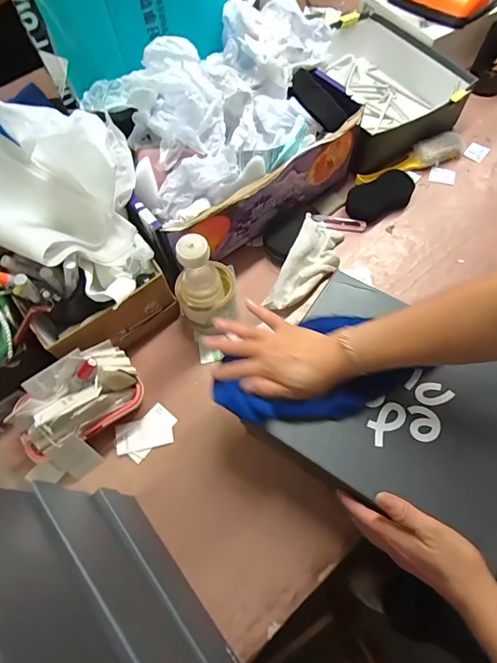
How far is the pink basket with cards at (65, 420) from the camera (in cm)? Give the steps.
Edge pixels: (24, 447), (138, 376)
True size across the view ≈ 18.3 cm
Apparent size = √((138 - 24)² + (447 - 376)²) = 134 px
Focal length ≈ 390 px
Distance from the camera = focal length × true size / apparent size = 390 × 18.3 / 134 = 53.3 cm
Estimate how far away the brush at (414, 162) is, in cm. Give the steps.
Edge pixels: (355, 179), (464, 141)
True size across the view ≈ 21.9 cm
Apparent size = √((464 - 355)² + (179 - 141)²) = 115 px
Distance from the camera = focal length × true size / apparent size = 390 × 21.9 / 115 = 74.3 cm
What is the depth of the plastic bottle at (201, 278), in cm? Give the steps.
Edge pixels: (201, 236), (201, 335)
True size across the view ≈ 14.1 cm
Apparent size = 335 - 236 = 99 px
Distance from the camera = focal length × true size / apparent size = 390 × 14.1 / 99 = 55.5 cm
